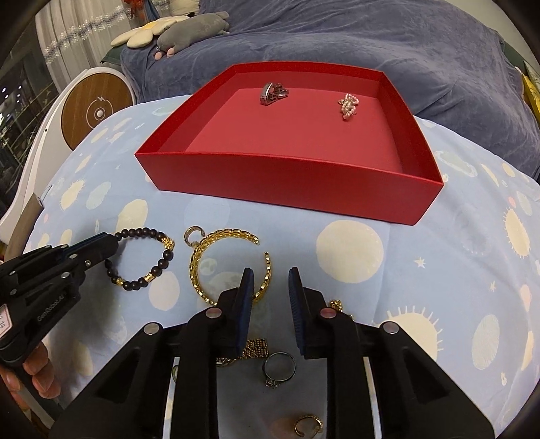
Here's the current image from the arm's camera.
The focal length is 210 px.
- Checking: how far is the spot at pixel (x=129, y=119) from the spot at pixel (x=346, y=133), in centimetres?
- 42.2 centimetres
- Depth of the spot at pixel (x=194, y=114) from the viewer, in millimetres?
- 218 millimetres
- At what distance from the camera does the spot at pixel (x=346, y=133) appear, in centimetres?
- 20.7 centimetres
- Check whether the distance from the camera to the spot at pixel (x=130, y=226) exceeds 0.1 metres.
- yes
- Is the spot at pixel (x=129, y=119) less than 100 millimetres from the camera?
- no
